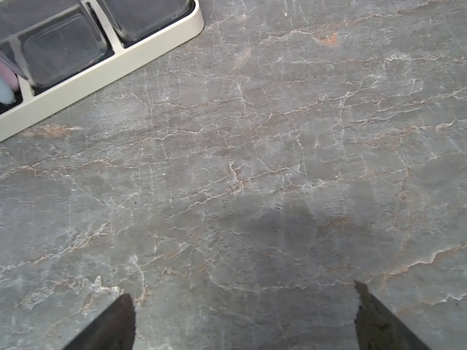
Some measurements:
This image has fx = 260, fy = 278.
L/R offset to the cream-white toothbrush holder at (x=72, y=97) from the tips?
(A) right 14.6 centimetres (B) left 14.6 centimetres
(B)
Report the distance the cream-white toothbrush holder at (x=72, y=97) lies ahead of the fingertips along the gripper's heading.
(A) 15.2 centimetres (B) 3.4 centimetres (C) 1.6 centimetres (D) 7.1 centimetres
(A)
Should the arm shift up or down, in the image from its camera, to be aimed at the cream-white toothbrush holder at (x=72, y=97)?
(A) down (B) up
(B)
